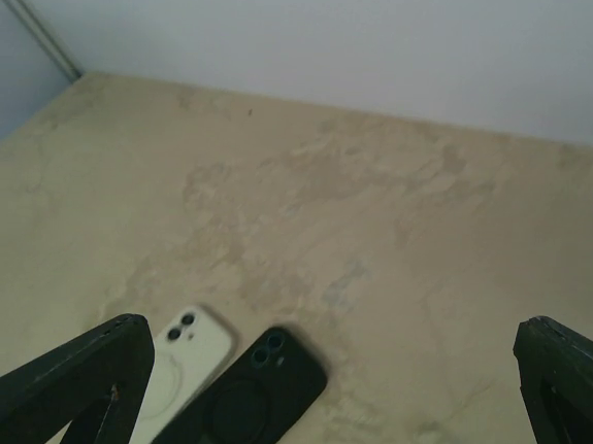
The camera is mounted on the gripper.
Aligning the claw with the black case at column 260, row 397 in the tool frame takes 0.06 m to the left and 0.23 m down.
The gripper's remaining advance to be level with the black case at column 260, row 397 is 0.16 m.
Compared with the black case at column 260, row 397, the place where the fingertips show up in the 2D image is higher.
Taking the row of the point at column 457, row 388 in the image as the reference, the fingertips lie above it.
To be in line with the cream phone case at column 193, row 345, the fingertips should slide 0.13 m to the left.
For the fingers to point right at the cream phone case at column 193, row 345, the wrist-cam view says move down.
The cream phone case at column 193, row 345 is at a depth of 0.38 m.
